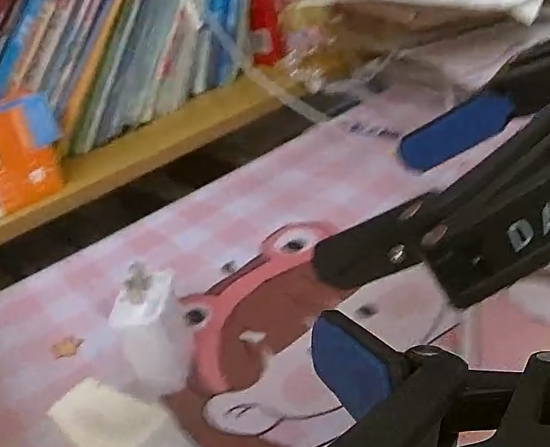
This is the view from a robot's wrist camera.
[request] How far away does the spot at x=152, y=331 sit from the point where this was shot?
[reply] It's 267 mm away.
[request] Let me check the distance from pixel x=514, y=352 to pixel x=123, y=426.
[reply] The distance is about 189 mm.
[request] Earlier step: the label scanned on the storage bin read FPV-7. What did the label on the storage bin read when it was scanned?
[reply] It read FPV-7.
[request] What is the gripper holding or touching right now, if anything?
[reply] The gripper doesn't appear to be holding anything.
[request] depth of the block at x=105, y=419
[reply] I'd estimate 226 mm.
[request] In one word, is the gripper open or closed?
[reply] Open
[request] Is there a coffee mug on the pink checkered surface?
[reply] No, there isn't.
